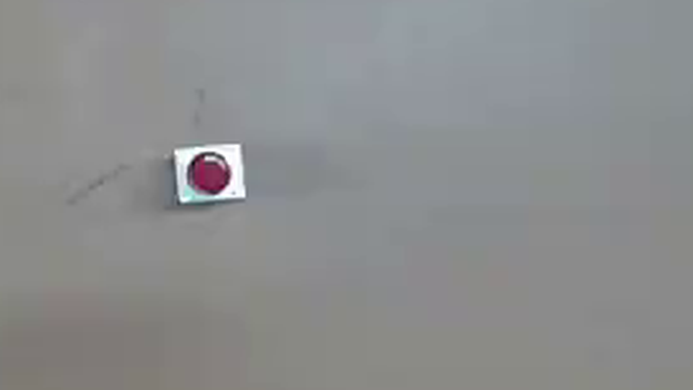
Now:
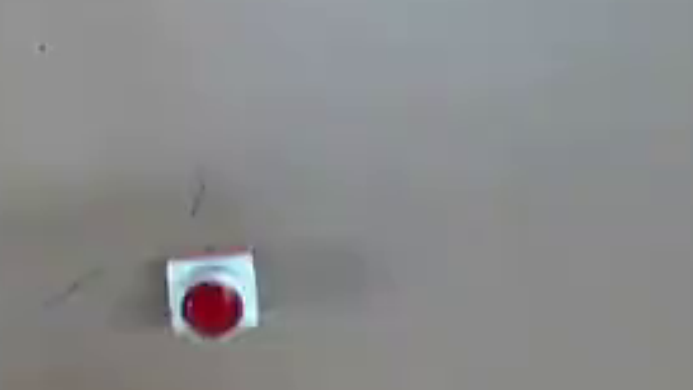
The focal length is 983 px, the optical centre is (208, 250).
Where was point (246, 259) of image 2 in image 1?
[236, 148]
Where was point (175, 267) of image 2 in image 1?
[180, 151]
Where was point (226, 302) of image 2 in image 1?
[220, 169]
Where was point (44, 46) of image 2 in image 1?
out of view
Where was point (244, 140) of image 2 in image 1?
[233, 62]
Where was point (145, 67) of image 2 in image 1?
[156, 4]
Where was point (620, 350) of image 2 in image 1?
[533, 231]
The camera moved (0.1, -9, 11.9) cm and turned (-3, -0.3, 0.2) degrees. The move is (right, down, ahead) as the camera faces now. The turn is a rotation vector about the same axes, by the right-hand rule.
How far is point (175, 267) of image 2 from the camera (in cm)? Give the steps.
Match in image 1: (180, 151)
Lens distortion: small
With the camera's turn undone = (180, 151) rotated by (3, 0.3, -0.2) degrees = (185, 99)
Disparity in y = 99 − 267 = -168 px
Pixels from centre = 99 − 250 = -151 px
Depth = (focal length × move down − pixels from centre × move ahead) ÷ disparity = (983 × (-9) − (-151) × 11.9) ÷ (-168) = (-8847 − (-1796.9)) ÷ (-168) = -7050.1 ÷ (-168) = 42.0 cm
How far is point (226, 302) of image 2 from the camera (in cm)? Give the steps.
Match in image 1: (220, 169)
Lens distortion: small
With the camera's turn undone = (220, 169) rotated by (3, 0.3, -0.2) degrees = (225, 117)
Disparity in y = 117 − 302 = -185 px
Pixels from centre = 117 − 250 = -133 px
Depth = (focal length × move down − pixels from centre × move ahead) ÷ disparity = (983 × (-9) − (-133) × 11.9) ÷ (-185) = (-8847 − (-1582.7)) ÷ (-185) = -7264.3 ÷ (-185) = 39.3 cm
